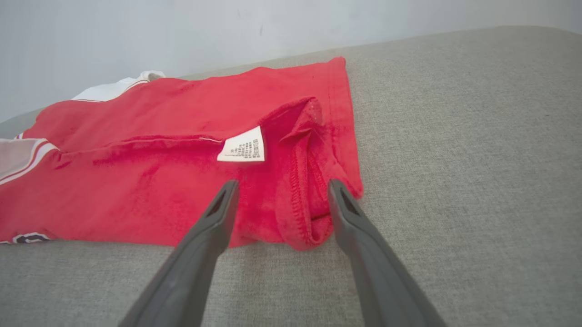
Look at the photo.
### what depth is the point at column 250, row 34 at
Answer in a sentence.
That's 43.4 centimetres.

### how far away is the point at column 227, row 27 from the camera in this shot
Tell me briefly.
Close to 42.4 centimetres.

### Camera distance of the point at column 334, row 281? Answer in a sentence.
The point at column 334, row 281 sits about 11.1 centimetres away.

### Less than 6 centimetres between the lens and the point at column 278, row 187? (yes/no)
no

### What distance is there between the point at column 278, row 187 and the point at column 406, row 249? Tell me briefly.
Somewhere around 7.7 centimetres.

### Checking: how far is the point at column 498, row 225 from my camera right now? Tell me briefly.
11.6 centimetres or so.

